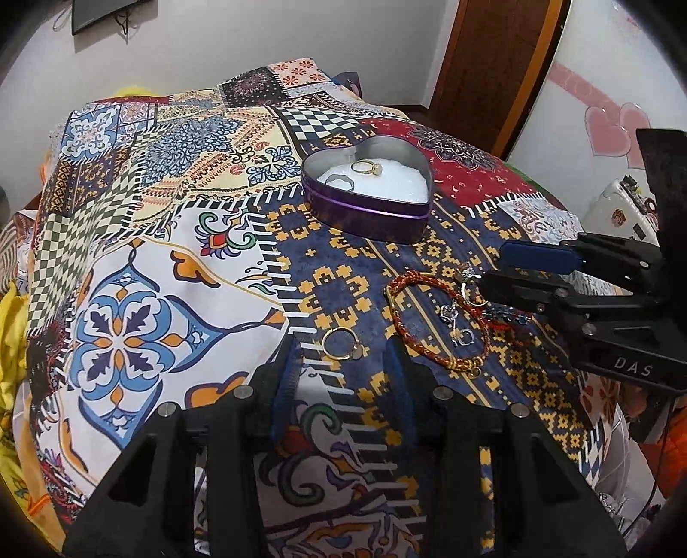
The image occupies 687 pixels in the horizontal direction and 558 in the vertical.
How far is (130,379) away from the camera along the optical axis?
83mm

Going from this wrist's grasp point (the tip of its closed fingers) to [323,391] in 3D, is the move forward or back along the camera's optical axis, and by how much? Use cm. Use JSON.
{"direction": "back", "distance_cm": 2.2}

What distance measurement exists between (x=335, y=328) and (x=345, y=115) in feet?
0.93

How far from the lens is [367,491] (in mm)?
76

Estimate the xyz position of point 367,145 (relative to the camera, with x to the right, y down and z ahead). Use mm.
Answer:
(20, -112, 205)

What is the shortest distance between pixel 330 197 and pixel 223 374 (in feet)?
0.41

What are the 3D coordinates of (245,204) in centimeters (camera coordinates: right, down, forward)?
(-7.8, -5.7, 19.4)

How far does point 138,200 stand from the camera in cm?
18.7

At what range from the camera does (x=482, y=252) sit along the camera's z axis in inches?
6.82

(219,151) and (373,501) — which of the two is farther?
(219,151)

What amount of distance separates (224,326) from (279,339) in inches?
1.24

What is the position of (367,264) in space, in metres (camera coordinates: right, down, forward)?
(0.014, -0.008, 0.166)

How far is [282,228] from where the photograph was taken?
18.4 cm

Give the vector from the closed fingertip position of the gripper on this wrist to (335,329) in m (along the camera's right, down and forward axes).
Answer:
(-0.004, -0.006, 0.010)

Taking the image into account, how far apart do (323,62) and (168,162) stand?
1.46 m

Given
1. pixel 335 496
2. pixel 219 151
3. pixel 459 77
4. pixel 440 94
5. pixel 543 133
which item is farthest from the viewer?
pixel 440 94

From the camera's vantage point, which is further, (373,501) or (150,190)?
(150,190)

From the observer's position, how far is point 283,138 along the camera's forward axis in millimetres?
245

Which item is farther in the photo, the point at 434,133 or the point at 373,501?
the point at 434,133

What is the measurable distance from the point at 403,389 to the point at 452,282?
0.331 feet

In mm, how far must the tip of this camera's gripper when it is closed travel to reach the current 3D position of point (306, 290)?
42

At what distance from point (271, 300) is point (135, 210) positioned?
0.16 m

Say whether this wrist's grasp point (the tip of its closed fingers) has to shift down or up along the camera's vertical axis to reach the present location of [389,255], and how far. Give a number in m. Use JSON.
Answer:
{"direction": "up", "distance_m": 0.049}

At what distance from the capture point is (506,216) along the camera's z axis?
0.629ft

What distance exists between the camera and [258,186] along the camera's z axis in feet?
0.68

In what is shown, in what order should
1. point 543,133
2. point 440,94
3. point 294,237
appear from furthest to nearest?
point 440,94 → point 543,133 → point 294,237

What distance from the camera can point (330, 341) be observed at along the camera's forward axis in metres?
0.14
